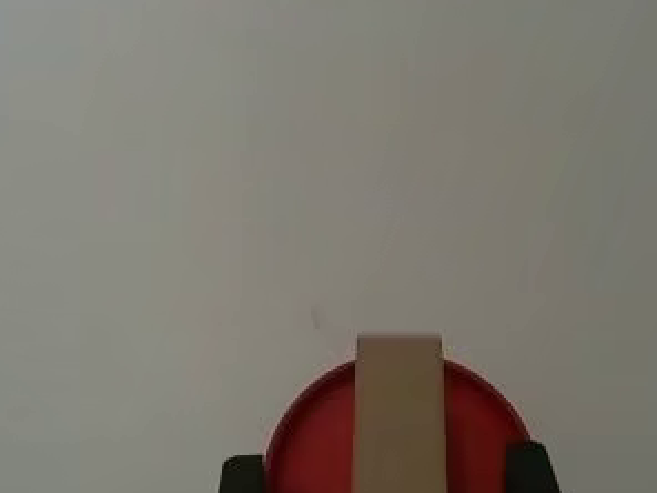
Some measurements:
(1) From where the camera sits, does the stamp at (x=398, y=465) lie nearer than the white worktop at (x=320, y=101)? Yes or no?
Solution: Yes.
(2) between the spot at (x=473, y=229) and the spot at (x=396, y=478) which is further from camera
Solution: The spot at (x=473, y=229).
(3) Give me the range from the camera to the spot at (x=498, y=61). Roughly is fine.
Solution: 25 cm.
